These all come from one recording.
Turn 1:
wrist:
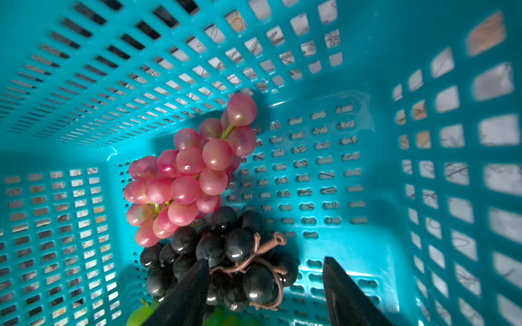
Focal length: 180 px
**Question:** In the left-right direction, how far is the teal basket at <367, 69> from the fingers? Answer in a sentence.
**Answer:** The lateral shift required before the jaws line up with the teal basket at <367, 69> is 5.8 centimeters right.

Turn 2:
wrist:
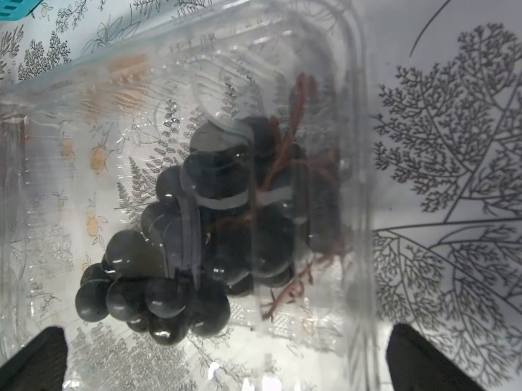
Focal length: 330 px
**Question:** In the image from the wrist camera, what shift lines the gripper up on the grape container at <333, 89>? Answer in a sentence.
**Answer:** Lining up the fingers on the grape container at <333, 89> means moving them 4.3 centimeters right and 5.1 centimeters up.

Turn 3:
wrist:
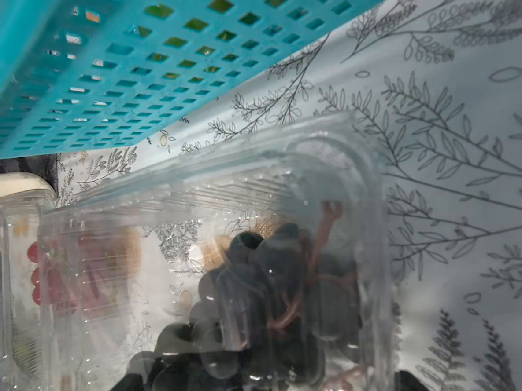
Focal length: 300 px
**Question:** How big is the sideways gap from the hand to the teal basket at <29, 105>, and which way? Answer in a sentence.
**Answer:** The side-to-side move that centers the gripper on the teal basket at <29, 105> is 9.1 centimeters left.

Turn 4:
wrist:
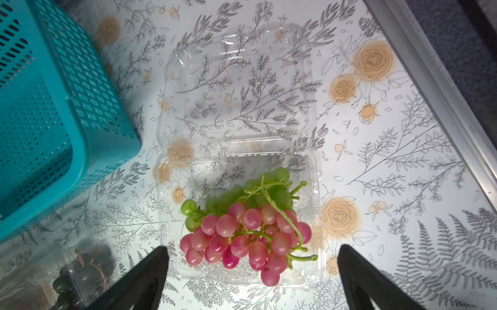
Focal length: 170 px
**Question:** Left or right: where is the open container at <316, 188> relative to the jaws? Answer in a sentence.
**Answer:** With the gripper as reference, the open container at <316, 188> sits to the right.

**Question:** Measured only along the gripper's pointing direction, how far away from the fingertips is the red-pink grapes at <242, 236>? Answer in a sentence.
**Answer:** Along the tool axis, the red-pink grapes at <242, 236> sits beyond the tool tip by 5.5 centimeters.

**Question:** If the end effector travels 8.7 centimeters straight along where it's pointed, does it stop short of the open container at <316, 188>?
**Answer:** Yep.

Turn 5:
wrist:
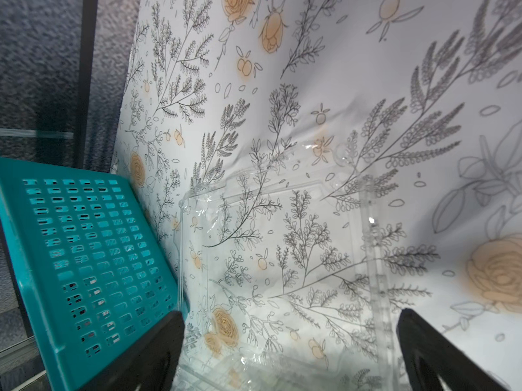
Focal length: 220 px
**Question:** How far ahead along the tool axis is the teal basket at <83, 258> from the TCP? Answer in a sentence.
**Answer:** Along where the gripper points, the separation between its tips and the teal basket at <83, 258> is 9.2 centimeters.

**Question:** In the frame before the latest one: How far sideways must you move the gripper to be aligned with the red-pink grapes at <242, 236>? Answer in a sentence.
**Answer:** Lining my fingers up with the red-pink grapes at <242, 236> takes a sideways move of 0.9 centimeters left.

